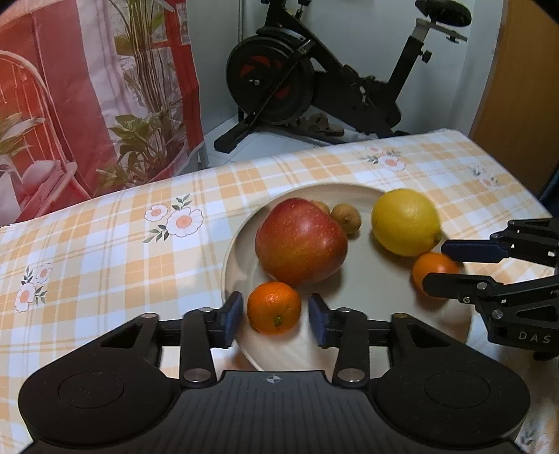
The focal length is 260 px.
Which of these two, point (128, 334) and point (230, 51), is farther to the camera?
point (230, 51)

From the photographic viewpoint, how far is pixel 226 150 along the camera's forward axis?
3.964 ft

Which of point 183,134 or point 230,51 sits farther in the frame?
point 230,51

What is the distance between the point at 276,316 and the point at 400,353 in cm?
9.7

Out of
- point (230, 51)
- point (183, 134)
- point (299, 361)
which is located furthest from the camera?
point (230, 51)

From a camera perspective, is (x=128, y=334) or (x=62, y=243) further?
(x=62, y=243)

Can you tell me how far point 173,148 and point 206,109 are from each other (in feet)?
2.081

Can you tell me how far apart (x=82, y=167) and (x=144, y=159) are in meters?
0.208

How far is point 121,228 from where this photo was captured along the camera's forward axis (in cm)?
24.6

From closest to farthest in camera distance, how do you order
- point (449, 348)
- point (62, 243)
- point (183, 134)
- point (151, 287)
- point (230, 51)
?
point (449, 348) → point (151, 287) → point (62, 243) → point (183, 134) → point (230, 51)

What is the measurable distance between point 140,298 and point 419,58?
1368mm

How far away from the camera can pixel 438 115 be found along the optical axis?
1.016 metres

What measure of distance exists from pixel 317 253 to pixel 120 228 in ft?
0.691

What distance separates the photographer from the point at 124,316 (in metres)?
0.184

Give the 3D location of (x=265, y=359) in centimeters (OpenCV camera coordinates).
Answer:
(-0.5, 7.7, 15.1)

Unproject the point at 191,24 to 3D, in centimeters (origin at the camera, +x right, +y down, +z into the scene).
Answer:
(-38.0, -97.9, 86.4)

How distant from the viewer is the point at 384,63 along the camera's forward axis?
0.969m

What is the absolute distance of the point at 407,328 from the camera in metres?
0.084

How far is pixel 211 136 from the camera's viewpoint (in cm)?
130.8

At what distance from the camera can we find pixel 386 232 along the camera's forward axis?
0.636ft

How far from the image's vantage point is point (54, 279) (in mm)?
203

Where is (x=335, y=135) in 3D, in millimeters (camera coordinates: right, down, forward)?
(327, -530, 1276)

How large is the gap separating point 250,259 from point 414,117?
131.9 centimetres
